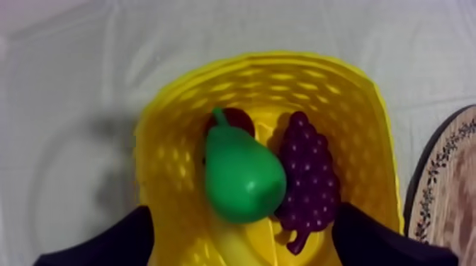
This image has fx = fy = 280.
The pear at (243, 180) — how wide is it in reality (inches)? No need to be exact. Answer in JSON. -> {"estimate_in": 3}
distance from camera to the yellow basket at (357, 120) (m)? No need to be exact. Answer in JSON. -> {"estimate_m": 0.21}
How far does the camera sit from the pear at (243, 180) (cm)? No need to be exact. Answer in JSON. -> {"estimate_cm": 22}
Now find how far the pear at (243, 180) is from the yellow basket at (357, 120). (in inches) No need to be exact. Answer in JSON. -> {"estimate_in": 4}
